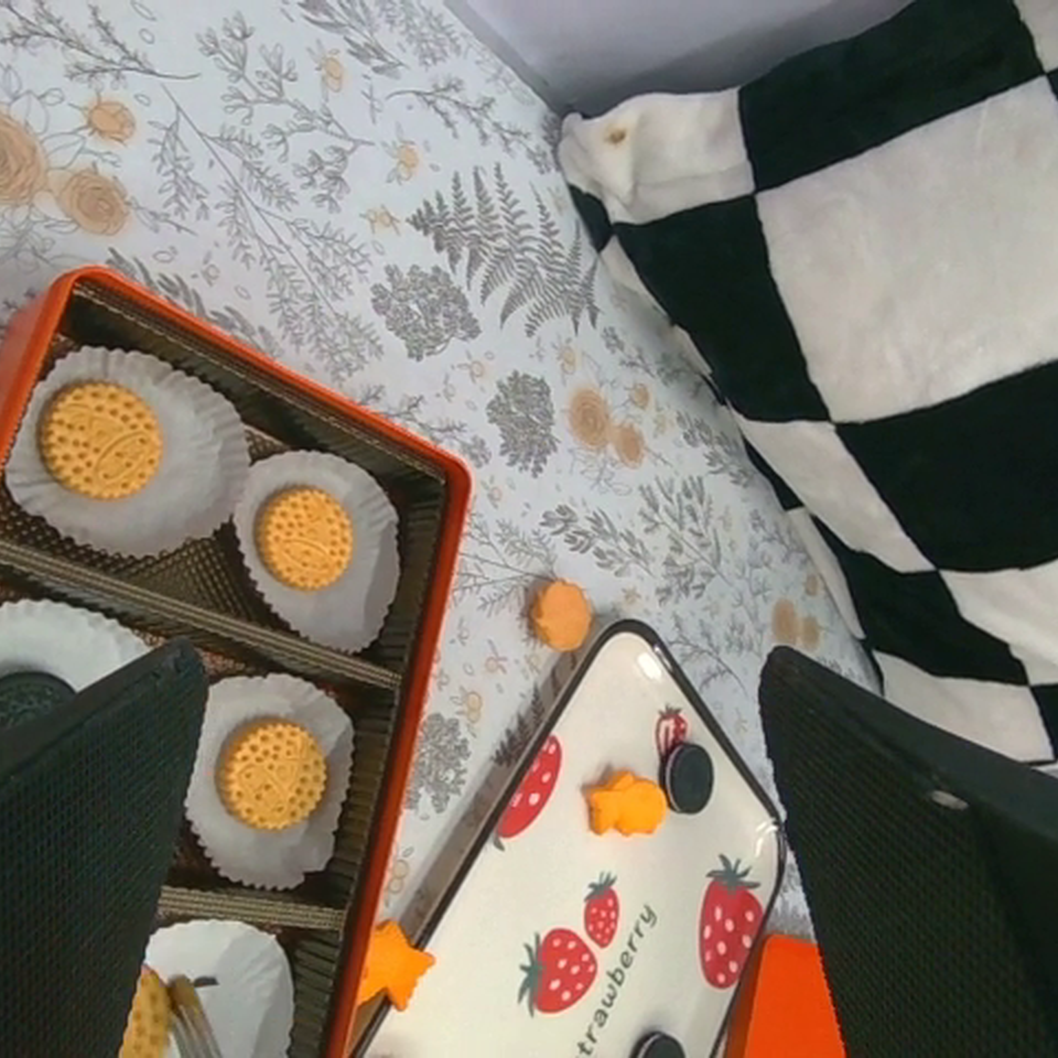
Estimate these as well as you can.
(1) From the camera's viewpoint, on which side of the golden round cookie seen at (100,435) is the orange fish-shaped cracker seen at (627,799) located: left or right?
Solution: Right.
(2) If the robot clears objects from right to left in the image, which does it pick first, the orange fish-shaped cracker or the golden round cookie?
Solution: The orange fish-shaped cracker.
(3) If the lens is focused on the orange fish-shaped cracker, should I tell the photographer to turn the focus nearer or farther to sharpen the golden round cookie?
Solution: Nearer.
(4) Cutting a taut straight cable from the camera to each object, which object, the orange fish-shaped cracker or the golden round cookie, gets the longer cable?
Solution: The orange fish-shaped cracker.
